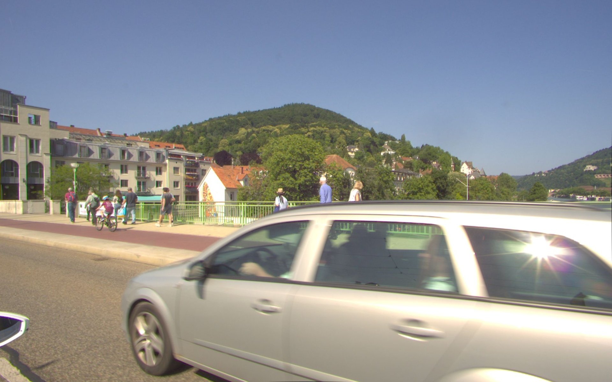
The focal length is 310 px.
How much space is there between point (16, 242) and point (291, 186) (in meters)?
25.5

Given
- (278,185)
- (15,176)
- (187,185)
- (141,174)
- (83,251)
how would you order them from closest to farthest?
(83,251)
(278,185)
(15,176)
(141,174)
(187,185)

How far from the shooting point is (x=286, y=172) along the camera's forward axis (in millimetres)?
37103

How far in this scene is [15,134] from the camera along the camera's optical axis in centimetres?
4525

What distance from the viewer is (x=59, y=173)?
5026 centimetres

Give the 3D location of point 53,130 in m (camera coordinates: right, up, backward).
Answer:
(-47.78, 11.97, -59.08)

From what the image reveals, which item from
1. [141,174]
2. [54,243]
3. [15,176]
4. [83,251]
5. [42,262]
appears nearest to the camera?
[42,262]

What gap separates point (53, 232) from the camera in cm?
1227

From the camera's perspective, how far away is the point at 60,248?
9.60 m

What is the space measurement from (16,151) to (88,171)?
11970 millimetres

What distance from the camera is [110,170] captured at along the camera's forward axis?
5592 cm

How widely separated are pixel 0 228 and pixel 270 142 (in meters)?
31.2

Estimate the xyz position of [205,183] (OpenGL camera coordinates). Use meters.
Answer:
(-19.60, 2.53, -60.51)

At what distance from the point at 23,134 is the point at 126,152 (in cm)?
1462

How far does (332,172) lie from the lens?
43290 millimetres

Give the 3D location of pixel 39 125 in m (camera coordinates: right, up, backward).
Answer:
(-40.46, 10.46, -47.43)

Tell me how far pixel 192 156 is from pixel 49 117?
1023 inches

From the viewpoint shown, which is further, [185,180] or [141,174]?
[185,180]

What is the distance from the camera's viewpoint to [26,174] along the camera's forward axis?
46161 mm

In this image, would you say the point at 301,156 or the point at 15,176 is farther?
the point at 15,176

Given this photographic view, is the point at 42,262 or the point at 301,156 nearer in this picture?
the point at 42,262

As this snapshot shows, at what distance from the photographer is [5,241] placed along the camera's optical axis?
36.7 feet

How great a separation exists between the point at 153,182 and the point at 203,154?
14057mm
